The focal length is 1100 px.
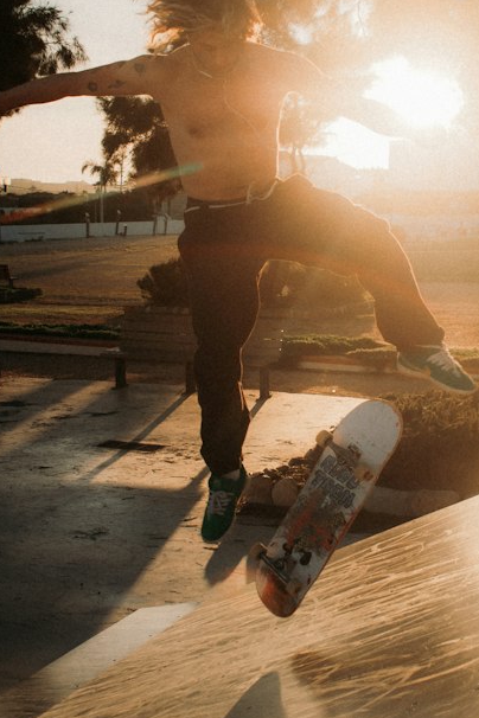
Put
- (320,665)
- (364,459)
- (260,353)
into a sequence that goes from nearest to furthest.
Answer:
(320,665) → (364,459) → (260,353)

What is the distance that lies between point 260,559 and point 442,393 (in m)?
6.30

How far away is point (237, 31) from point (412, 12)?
5.03 metres

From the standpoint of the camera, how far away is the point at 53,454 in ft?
30.6

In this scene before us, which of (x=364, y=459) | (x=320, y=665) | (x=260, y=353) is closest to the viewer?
(x=320, y=665)

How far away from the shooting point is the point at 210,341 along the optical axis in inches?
161

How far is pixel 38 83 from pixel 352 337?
13230 mm

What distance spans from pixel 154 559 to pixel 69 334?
1065cm

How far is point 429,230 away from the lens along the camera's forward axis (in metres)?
47.9

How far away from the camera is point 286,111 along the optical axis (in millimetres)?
4508

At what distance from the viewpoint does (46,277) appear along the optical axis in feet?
112

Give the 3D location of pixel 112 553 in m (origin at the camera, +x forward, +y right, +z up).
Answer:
(6.41, -0.73, -1.12)

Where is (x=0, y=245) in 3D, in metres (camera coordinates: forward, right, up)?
(54.32, -11.50, 5.48)

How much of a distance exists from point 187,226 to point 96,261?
1525 inches

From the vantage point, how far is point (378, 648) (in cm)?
278

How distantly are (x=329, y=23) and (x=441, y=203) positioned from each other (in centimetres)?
6072

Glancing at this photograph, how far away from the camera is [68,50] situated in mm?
26395

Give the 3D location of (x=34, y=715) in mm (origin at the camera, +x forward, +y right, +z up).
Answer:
(4133, -748, -1310)

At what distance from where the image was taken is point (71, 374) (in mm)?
14032

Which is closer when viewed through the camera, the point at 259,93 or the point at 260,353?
the point at 259,93

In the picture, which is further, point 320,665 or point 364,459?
point 364,459

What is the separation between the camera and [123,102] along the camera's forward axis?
2951 cm

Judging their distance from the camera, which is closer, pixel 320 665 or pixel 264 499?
pixel 320 665
